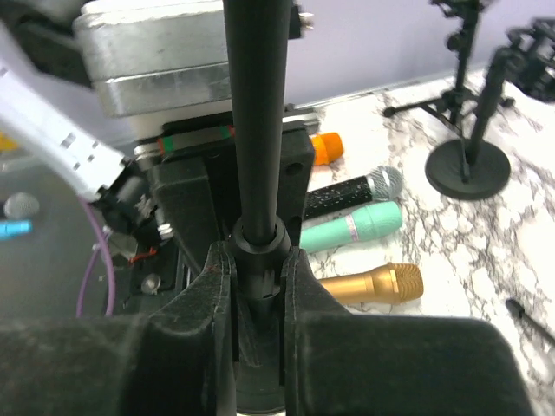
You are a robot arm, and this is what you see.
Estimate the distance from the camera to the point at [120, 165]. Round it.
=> 43 cm
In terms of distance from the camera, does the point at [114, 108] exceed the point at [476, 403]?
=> yep
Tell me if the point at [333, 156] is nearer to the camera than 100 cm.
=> yep
